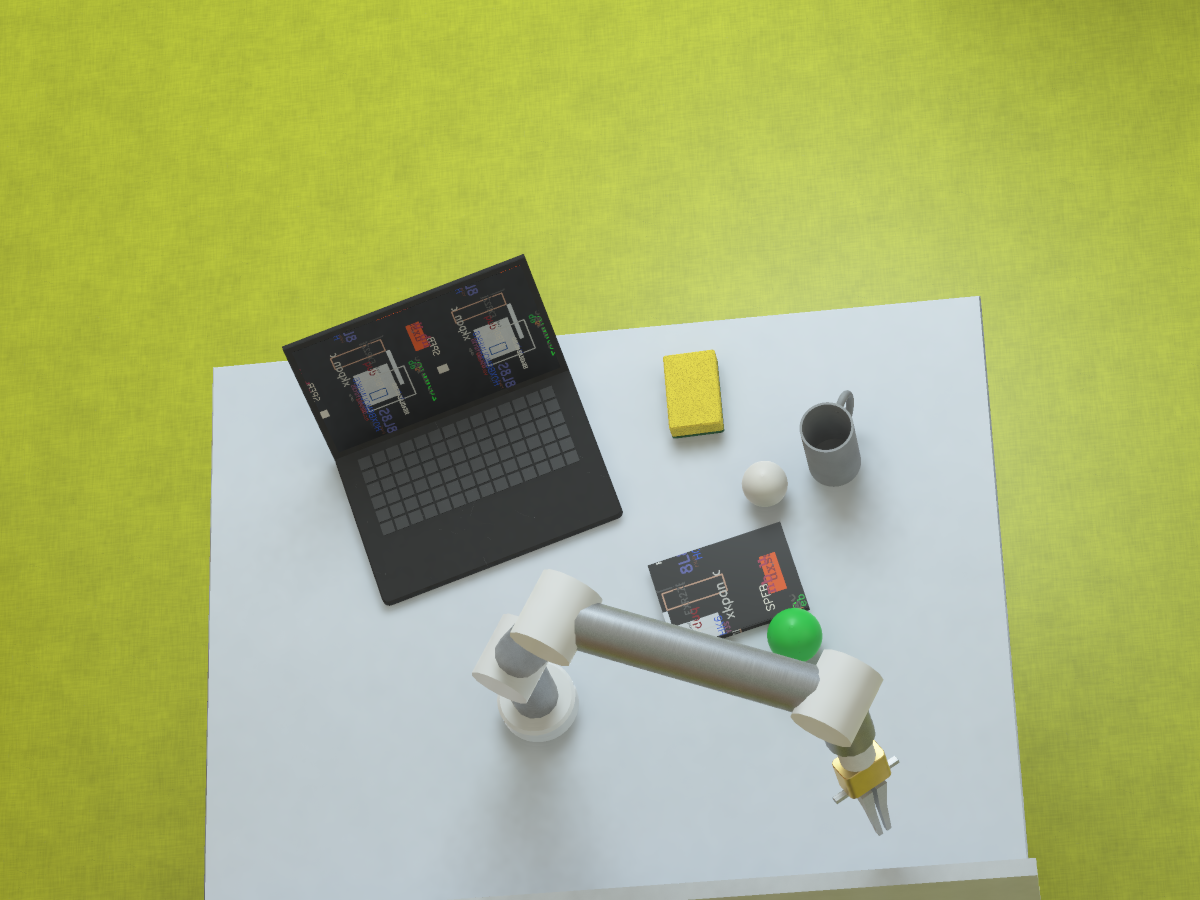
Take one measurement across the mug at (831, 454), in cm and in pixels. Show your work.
Actual span ~ 10.9 cm
Edges: (825, 402), (835, 486)
Apparent span = sqrt((835 - 825)**2 + (486 - 402)**2) = 85 px
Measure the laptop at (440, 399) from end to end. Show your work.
Actual span ~ 34.9 cm
Edges: (403, 300), (503, 562)
Apparent span = sqrt((503 - 403)**2 + (562 - 300)**2) = 280 px
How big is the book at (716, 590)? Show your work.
Actual span ~ 17.0 cm
Edges: (662, 609), (794, 565)
Apparent span = sqrt((794 - 662)**2 + (609 - 565)**2) = 139 px
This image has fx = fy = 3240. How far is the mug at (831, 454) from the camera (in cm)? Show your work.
Depth = focal length * actual span / apparent span = 3240 * 10.9 / 85 = 415.5 cm
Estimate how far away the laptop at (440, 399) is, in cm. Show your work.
Depth = focal length * actual span / apparent span = 3240 * 34.9 / 280 = 403.8 cm
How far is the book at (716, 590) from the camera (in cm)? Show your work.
Depth = focal length * actual span / apparent span = 3240 * 17.0 / 139 = 396.3 cm
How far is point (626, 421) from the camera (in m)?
4.08
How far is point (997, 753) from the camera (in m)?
3.84
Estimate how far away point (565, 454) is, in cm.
406.1
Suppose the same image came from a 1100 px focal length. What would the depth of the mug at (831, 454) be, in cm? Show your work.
Depth = focal length * actual span / apparent span = 1100 * 10.9 / 85 = 141.1 cm
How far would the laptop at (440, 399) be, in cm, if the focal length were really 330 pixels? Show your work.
Depth = focal length * actual span / apparent span = 330 * 34.9 / 280 = 41.1 cm
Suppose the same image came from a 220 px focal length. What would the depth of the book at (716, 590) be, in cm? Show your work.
Depth = focal length * actual span / apparent span = 220 * 17.0 / 139 = 26.9 cm
